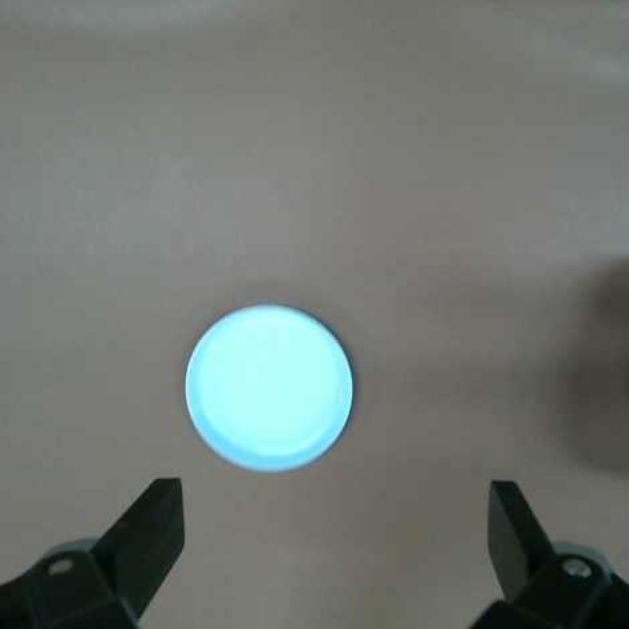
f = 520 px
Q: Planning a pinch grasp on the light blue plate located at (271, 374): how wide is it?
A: 18.8 cm
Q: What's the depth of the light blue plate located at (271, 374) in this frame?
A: 59.5 cm
